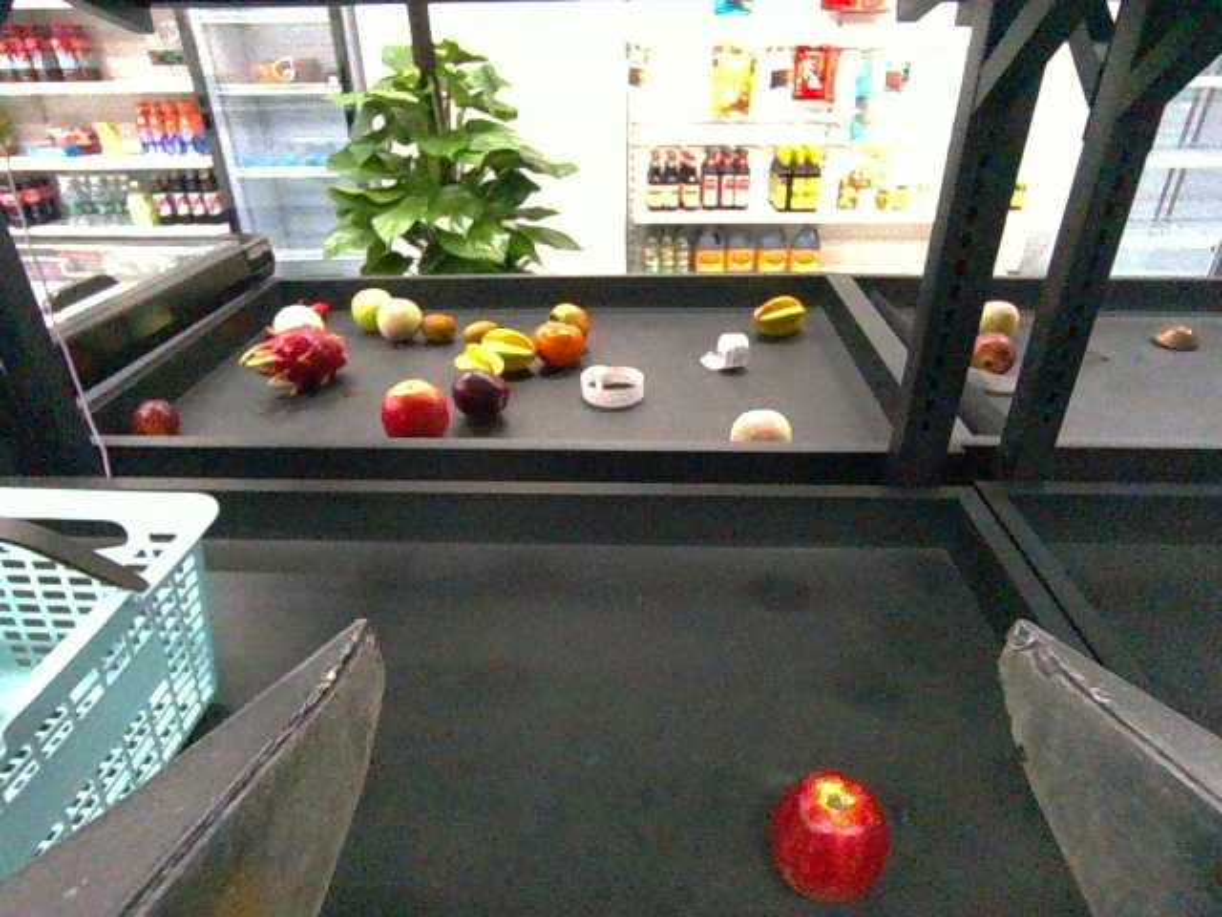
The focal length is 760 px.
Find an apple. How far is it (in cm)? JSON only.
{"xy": [831, 833], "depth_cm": 48.6}
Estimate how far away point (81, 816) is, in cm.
47.4
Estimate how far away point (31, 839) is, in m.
0.429
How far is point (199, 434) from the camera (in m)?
1.098
